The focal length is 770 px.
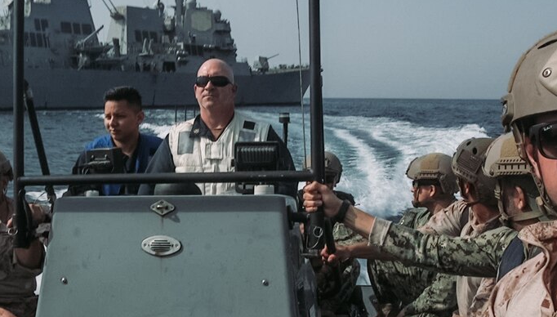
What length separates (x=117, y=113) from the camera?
4.55 m

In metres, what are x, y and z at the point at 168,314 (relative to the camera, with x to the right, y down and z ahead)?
(-0.34, 0.48, 2.41)

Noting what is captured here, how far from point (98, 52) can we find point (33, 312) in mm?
46047

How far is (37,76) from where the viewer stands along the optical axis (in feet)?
150

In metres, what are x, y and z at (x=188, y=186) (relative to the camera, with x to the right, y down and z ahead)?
(-0.35, 0.11, 3.02)

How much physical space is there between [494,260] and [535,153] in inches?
54.9

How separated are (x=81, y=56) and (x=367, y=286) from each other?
43972 millimetres

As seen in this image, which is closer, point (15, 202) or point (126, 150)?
point (15, 202)

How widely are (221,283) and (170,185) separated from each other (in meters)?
0.73

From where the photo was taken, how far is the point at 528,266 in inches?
65.5

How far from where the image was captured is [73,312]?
8.11ft

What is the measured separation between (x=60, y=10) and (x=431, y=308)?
47.0 meters

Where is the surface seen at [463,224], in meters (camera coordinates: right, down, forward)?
(1.02, 0.36, 4.22)

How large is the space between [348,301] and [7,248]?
2262 mm

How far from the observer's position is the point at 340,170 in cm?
559

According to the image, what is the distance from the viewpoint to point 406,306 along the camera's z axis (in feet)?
14.1

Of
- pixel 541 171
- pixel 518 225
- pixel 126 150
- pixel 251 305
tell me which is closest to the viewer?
pixel 541 171

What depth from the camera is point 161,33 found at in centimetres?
5122

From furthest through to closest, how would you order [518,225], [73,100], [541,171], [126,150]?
1. [73,100]
2. [126,150]
3. [518,225]
4. [541,171]

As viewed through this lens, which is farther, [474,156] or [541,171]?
[474,156]

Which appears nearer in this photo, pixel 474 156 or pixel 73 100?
pixel 474 156

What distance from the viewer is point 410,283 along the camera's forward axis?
4.35m

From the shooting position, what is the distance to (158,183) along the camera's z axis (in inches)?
106
